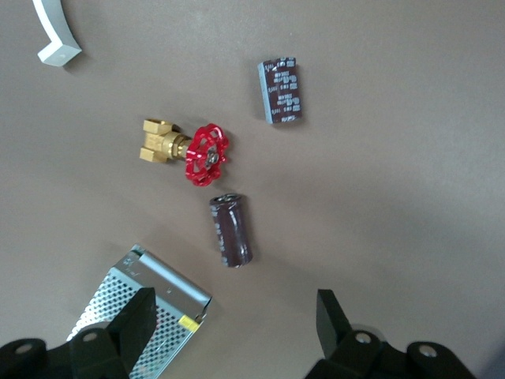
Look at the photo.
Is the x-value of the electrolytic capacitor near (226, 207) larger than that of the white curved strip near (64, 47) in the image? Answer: yes
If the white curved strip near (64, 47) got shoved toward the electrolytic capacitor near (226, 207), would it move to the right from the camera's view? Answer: yes
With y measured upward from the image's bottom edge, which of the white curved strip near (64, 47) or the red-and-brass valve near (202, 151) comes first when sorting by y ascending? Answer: the red-and-brass valve
